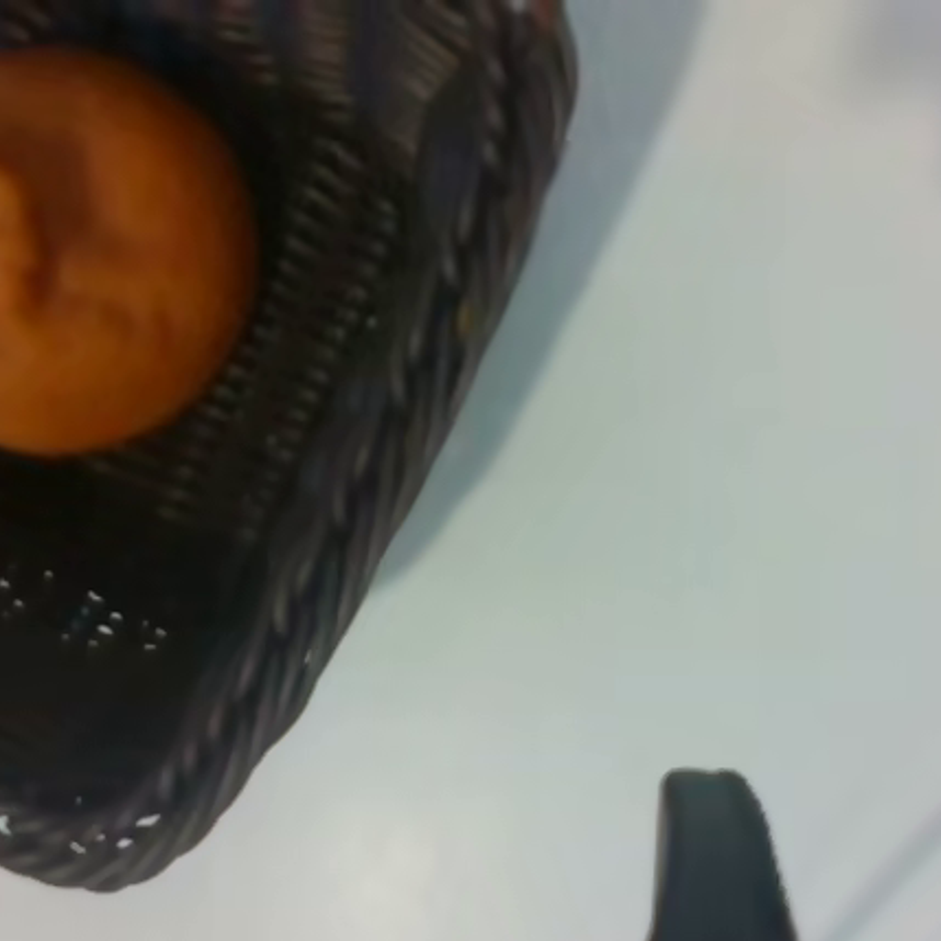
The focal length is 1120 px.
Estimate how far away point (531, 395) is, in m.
0.266
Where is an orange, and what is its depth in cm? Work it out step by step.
Pixel: (55, 242)
Edges: (10, 54), (108, 446)
Size in pixels = sqrt((108 - 10)^2 + (446 - 54)^2) = 404 px
True size: about 8.2 cm
Distance = focal length * true size / size in pixels = 1120 * 8.2 / 404 = 22.7 cm
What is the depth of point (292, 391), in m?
0.259
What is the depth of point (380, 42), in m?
0.232
